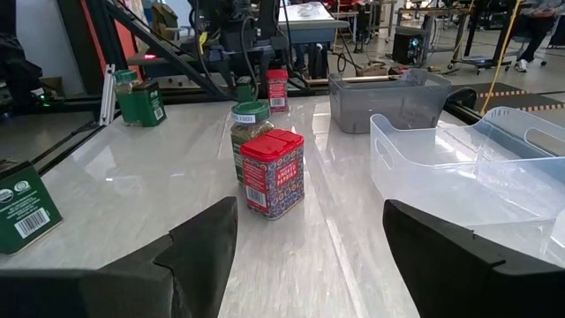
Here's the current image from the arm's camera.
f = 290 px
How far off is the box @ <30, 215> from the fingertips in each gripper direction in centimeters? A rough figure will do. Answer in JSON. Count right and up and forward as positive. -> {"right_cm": -27, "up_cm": -10, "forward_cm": 16}
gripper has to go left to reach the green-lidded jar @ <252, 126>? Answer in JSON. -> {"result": true}
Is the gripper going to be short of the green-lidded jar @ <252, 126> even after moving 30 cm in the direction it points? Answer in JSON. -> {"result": false}
